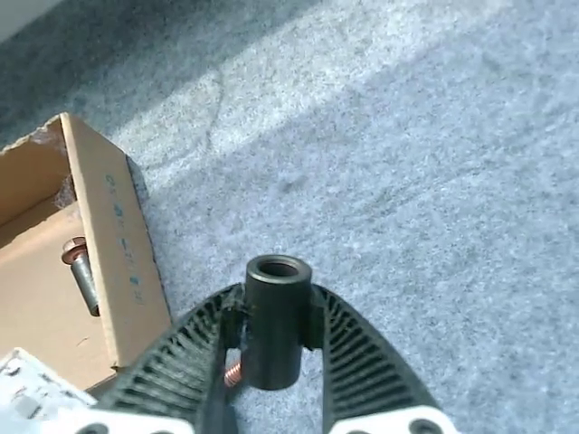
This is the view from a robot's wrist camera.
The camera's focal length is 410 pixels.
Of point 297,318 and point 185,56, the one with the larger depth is point 185,56.
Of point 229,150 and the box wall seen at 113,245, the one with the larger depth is point 229,150.
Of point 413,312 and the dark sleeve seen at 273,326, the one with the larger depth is point 413,312.
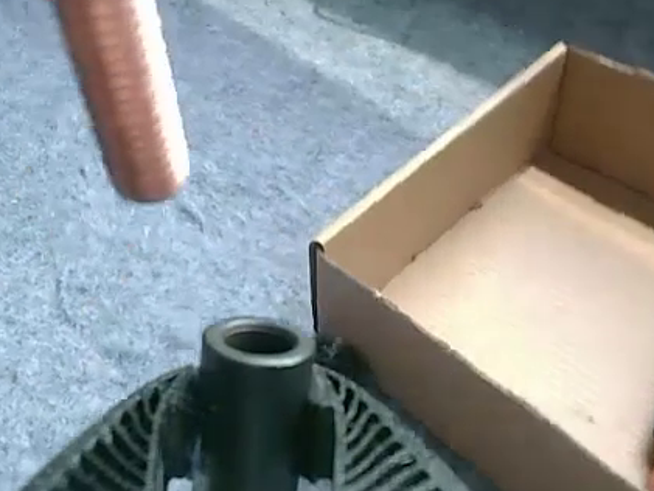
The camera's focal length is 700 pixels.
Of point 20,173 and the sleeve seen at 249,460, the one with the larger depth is point 20,173.
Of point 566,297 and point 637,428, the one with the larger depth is point 566,297.
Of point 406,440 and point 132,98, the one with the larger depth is point 406,440.
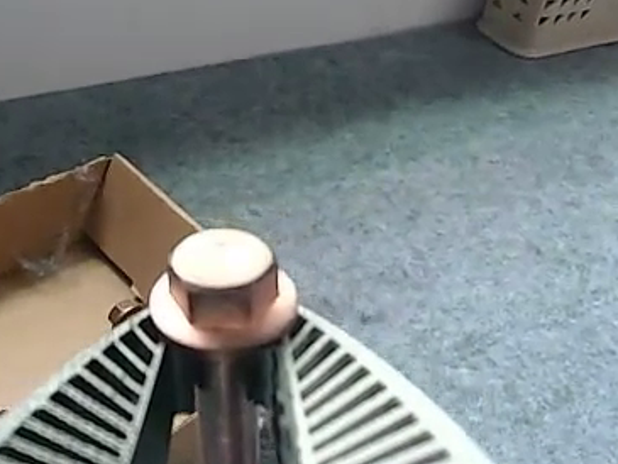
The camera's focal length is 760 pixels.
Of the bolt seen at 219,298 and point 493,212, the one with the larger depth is point 493,212.
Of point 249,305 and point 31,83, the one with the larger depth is point 31,83.
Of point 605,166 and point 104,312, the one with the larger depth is point 605,166.
